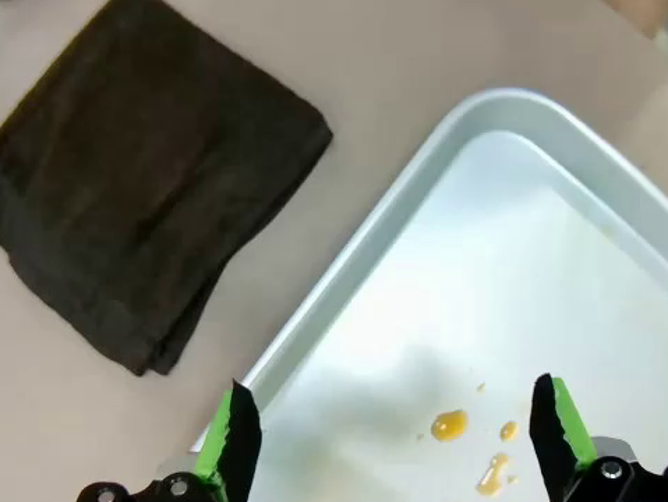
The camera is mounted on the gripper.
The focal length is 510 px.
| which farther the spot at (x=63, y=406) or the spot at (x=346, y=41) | spot at (x=346, y=41) |
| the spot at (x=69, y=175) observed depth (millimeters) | 246 |
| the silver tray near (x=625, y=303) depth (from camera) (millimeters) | 259 |
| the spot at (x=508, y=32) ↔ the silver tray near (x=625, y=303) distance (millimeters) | 178 |
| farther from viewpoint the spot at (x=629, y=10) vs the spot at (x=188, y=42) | spot at (x=629, y=10) |
